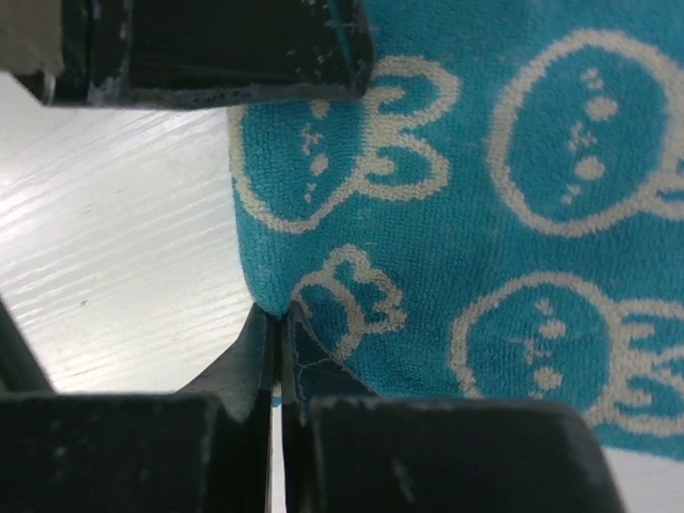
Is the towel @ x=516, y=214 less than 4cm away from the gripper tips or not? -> no
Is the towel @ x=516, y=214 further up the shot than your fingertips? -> yes
